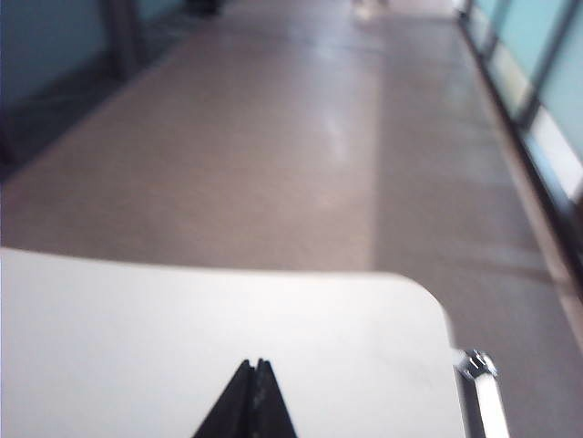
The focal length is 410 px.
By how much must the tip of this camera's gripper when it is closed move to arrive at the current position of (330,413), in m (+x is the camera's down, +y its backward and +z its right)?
(0.109, -0.215, 0.034)

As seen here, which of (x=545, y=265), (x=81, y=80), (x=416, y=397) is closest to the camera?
(x=416, y=397)

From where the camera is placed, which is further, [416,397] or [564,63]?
[564,63]

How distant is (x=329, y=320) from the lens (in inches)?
14.87

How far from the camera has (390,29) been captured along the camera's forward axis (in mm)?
3932

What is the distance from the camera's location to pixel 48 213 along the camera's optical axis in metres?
1.650

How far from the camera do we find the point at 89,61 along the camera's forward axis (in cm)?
231.4

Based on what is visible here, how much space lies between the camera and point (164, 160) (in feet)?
6.572

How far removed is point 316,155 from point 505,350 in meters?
1.225

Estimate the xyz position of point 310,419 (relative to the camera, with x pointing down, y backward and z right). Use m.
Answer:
(0.149, -0.307, 0.010)

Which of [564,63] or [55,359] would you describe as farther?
[564,63]

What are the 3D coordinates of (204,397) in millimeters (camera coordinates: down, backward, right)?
(137, -317, -70)

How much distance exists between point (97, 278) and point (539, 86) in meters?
2.428

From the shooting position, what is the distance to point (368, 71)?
3.057 m

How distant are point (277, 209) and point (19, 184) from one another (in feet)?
3.652

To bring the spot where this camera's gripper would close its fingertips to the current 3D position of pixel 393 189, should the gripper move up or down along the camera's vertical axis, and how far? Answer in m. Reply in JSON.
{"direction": "up", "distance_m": 0.167}

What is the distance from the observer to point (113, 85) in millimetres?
2570

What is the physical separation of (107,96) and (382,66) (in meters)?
1.945

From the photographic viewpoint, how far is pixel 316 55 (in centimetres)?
328.8

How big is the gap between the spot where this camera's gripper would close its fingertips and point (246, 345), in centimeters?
27.0

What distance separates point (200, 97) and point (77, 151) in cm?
84.7

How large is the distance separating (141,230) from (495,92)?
8.076 ft

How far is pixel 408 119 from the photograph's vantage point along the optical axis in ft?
8.163

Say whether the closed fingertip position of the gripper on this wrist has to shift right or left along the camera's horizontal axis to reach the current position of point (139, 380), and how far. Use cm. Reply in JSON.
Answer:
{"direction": "left", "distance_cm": 11.4}

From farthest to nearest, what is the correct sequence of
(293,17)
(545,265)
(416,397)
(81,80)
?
1. (293,17)
2. (81,80)
3. (545,265)
4. (416,397)

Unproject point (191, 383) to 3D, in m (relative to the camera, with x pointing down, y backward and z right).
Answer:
(0.129, -0.325, -0.082)

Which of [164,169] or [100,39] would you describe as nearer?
[164,169]
